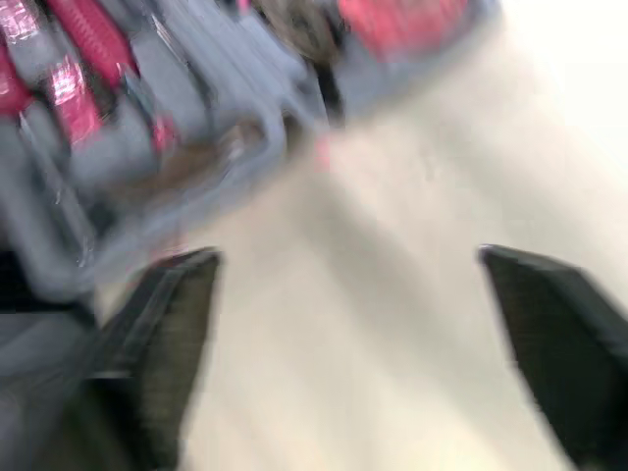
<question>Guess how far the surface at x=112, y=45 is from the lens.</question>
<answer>19.2 cm.</answer>
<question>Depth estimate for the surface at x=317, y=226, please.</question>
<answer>17.0 cm.</answer>
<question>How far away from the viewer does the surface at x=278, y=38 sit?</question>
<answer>18.8 cm.</answer>
